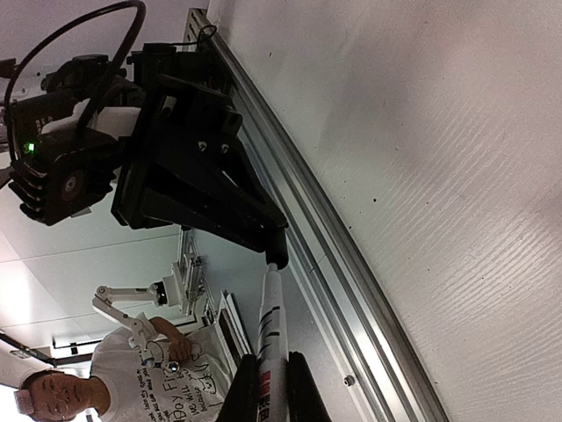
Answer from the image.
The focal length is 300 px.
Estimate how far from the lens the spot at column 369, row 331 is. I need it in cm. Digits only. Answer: 24.7
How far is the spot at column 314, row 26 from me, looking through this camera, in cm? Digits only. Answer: 26.2
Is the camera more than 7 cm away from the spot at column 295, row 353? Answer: yep
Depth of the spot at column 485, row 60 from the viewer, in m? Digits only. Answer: 0.132
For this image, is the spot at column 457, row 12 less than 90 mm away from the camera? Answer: nope
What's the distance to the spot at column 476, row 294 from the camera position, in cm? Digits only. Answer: 16.2
